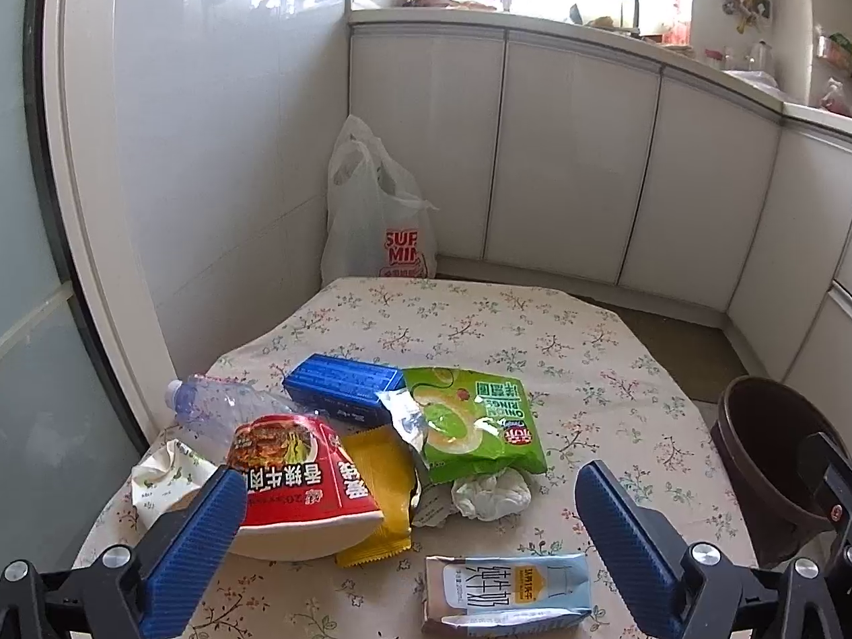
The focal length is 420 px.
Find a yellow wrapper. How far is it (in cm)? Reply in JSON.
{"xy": [379, 455], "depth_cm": 34.8}
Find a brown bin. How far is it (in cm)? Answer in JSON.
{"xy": [764, 418], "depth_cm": 45.6}
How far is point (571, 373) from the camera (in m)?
0.487
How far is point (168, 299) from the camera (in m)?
0.526
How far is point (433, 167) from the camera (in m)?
1.022
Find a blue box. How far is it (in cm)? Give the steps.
Position in the image: (338, 387)
Endpoints: (334, 417), (350, 360)
Span in pixels = sqrt((350 - 334)^2 + (417 - 360)^2) = 59 px
Actual span: about 5.9 cm
Distance = focal length * actual span / span in pixels = 420 * 5.9 / 59 = 42.0 cm
